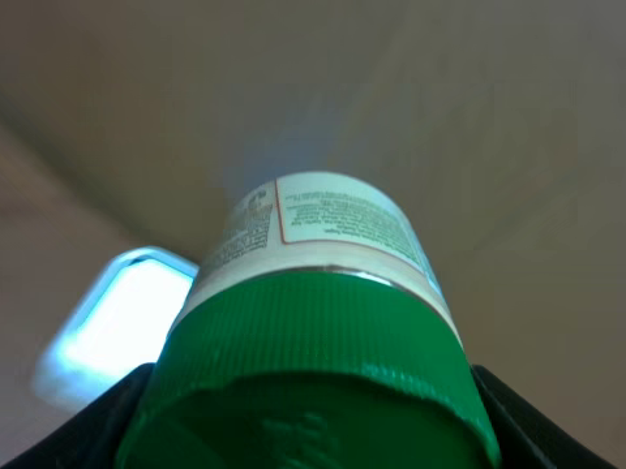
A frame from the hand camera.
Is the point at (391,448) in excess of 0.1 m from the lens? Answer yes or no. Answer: no
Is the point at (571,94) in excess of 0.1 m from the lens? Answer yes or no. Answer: yes
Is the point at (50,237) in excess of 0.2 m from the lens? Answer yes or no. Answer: yes
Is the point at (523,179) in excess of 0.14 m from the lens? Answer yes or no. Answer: yes
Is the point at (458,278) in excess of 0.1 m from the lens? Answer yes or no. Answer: yes
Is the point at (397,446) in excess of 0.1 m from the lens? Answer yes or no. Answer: no
